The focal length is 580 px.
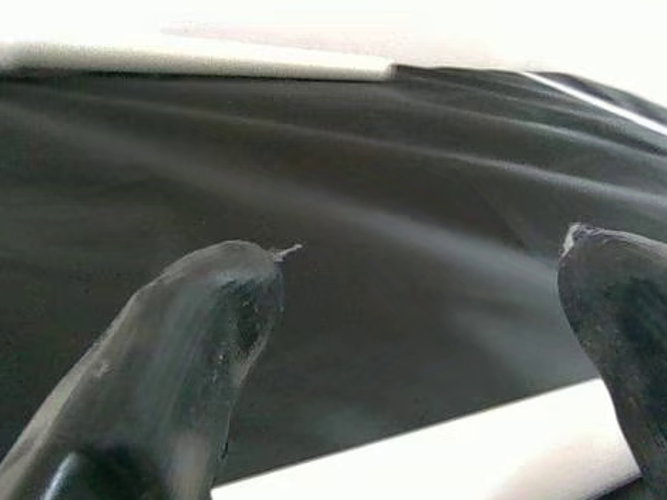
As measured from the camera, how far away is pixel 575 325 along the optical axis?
9.8 cm

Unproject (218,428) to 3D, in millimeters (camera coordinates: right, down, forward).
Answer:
(-15, 23, 77)

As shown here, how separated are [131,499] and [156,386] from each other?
11mm

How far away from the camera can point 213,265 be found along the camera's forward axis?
3.23 inches

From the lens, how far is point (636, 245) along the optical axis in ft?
0.265

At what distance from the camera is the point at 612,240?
8.6 centimetres

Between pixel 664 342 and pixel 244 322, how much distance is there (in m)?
0.055

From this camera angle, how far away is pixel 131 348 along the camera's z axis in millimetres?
65

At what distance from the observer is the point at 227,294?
0.255 ft

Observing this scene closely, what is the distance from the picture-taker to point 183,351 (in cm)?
6.6

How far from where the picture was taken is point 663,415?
0.224ft

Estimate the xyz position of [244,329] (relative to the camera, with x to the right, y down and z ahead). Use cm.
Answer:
(-1.3, 1.1, 8.4)

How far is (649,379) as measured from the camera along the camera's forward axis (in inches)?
2.78

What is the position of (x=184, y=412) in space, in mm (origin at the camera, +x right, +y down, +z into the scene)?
(-16, 18, 65)
